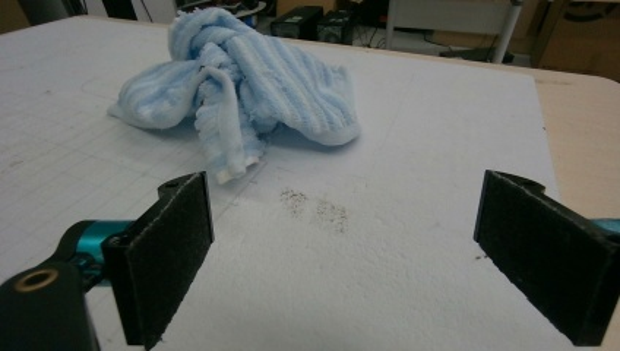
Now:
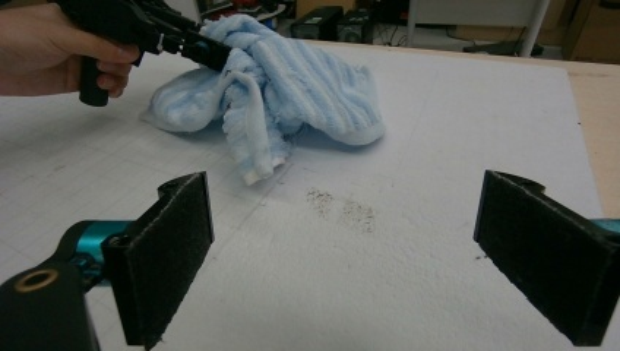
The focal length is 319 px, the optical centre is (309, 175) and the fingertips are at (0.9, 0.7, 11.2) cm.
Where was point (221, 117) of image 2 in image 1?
[193, 114]
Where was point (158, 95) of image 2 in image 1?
[127, 90]
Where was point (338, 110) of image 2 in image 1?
[314, 110]
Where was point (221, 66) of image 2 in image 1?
[194, 61]
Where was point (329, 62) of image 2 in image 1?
[306, 61]
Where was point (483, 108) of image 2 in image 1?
[455, 112]
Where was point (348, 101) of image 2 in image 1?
[324, 101]
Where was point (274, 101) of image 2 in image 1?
[248, 99]
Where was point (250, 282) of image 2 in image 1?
[219, 284]
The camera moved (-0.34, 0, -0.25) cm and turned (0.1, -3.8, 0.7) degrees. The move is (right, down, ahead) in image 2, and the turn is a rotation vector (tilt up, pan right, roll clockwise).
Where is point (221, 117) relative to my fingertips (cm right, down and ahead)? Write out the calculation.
Match in image 1: (193, 114)
Lens distortion: small
Corrected for the turn = (193, 114) rotated by (-0.1, 3.8, -0.7) degrees = (216, 117)
Parallax in x = 216 - 221 = -5 px, too small to triangulate
Estimated depth: about 30.8 cm
Right of the camera = (x - centre x) * depth / focal length = (221 - 309) * 30.8 / 319 = -8.5 cm
Down from the camera = (y - centre y) * depth / focal length = (117 - 175) * 30.8 / 319 = -5.6 cm
From the fingertips = (right, down, depth) - fingertips = (-8.5, -5.6, 30.8) - (0.9, 0.7, 11.2) = (-9.4, -6.3, 19.6) cm
Between the fingers? no
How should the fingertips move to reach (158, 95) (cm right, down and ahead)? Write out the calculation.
Match in image 1: (127, 90)
Lens distortion: small
Corrected for the turn = (127, 90) rotated by (-0.1, 3.8, -0.7) degrees = (153, 96)
Parallax in x = 153 - 158 = -5 px, too small to triangulate
Estimated depth: about 28.9 cm
Right of the camera = (x - centre x) * depth / focal length = (158 - 309) * 28.9 / 319 = -13.7 cm
Down from the camera = (y - centre y) * depth / focal length = (95 - 175) * 28.9 / 319 = -7.2 cm
From the fingertips = (right, down, depth) - fingertips = (-13.7, -7.2, 28.9) - (0.9, 0.7, 11.2) = (-14.6, -7.9, 17.7) cm
Between the fingers? no
